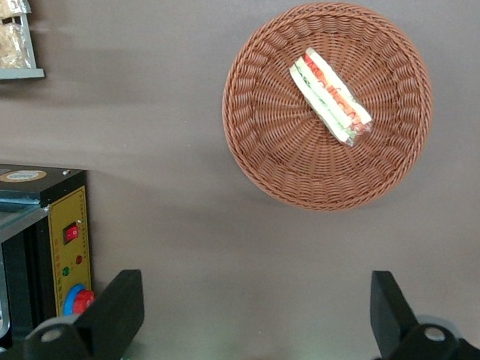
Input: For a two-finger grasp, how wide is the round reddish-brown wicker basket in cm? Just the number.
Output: 29.1
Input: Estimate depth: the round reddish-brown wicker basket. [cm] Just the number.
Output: 59.3
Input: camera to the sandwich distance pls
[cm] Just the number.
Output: 50.2
